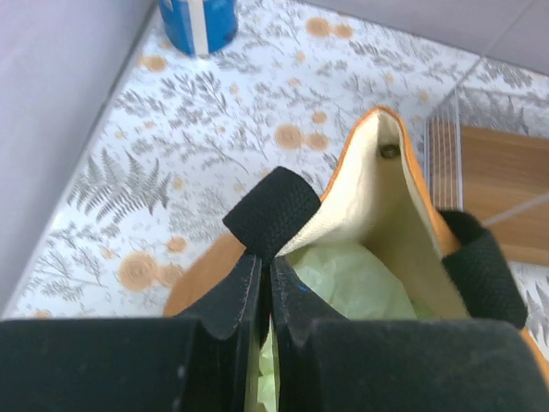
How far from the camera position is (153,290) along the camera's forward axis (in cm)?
42.7

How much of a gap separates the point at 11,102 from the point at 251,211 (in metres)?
0.370

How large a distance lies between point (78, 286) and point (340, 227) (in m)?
0.357

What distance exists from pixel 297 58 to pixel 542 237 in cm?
42.1

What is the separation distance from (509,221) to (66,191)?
0.581 m

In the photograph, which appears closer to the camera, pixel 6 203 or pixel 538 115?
pixel 6 203

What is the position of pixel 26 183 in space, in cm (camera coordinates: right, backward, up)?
(-29.1, -41.8, 2.6)

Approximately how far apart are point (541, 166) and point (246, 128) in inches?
16.47

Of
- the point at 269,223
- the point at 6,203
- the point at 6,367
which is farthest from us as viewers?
the point at 6,203

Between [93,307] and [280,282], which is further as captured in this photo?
[93,307]

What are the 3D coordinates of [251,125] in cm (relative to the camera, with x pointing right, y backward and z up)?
(-3.2, -50.8, 11.2)

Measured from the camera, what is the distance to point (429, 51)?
1.894 feet

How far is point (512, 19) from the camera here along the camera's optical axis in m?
0.533

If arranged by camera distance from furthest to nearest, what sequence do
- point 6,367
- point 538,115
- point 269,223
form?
point 538,115 > point 269,223 > point 6,367

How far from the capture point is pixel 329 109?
52.7 cm

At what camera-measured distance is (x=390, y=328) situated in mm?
33

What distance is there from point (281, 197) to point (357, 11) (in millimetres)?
561

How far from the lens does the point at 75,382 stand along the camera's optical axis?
0.096 ft

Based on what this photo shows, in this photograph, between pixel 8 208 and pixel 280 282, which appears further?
pixel 8 208

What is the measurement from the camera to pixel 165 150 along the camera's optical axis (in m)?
0.485

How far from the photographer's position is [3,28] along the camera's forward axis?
33.7 cm

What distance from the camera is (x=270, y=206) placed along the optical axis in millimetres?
131

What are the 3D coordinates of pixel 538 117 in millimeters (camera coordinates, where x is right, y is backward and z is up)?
(402, -555, 135)
